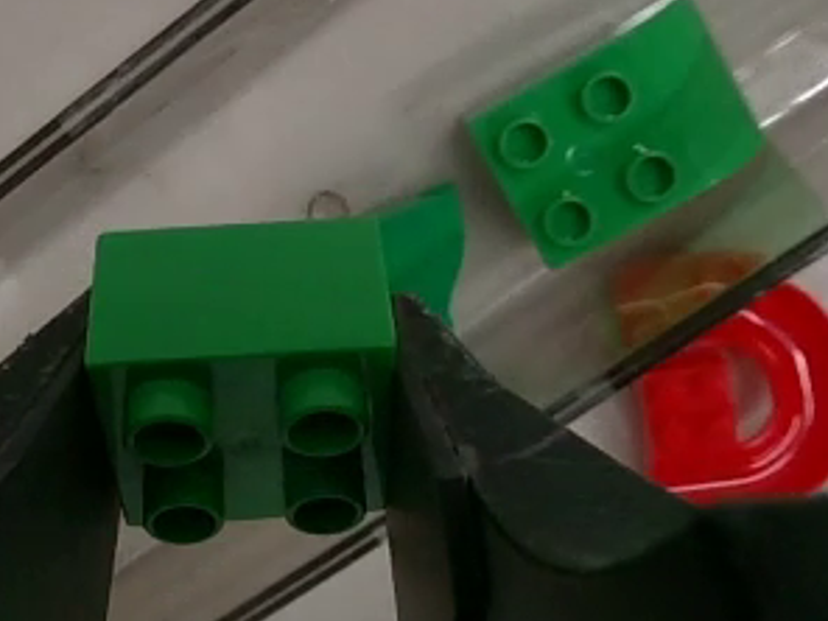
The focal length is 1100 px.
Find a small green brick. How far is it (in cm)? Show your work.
Position in the image: (600, 149)
Opposite edges: (510, 201), (729, 70)
Size in the image = √((729 - 510)² + (201 - 70)²) = 255 px
Physical size ≈ 4.5 cm
Distance from the camera = focal length · physical size / size in the image = 1100 · 4.5 / 255 = 19.4 cm
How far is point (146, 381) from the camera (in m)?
0.12
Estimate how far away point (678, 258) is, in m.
0.20
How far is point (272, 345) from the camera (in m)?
0.10
